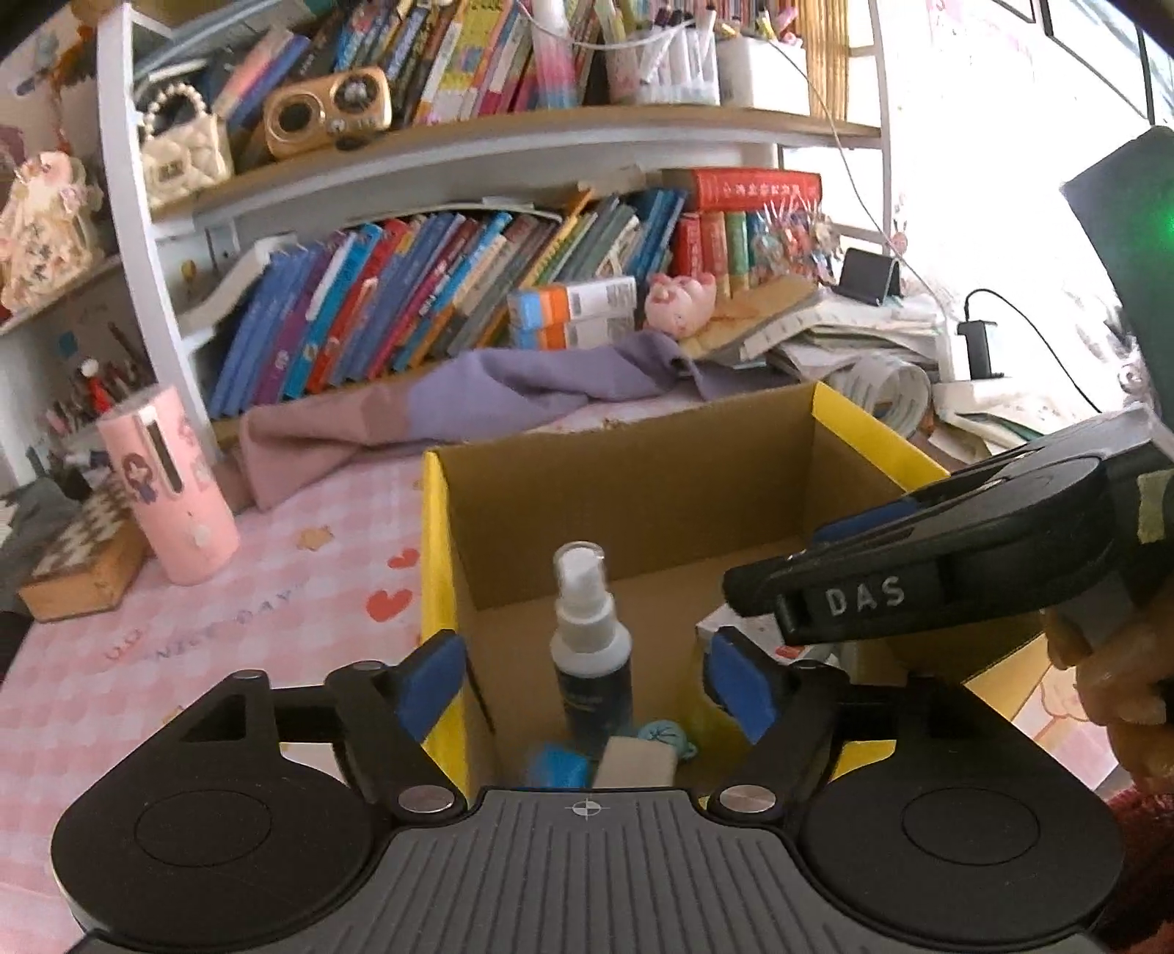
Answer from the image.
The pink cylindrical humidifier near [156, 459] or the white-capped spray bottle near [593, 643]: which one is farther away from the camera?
The more distant is the pink cylindrical humidifier.
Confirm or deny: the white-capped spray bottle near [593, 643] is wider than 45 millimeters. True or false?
False.
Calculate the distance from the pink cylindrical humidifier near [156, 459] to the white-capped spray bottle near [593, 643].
Around 14.9 inches, point to point.
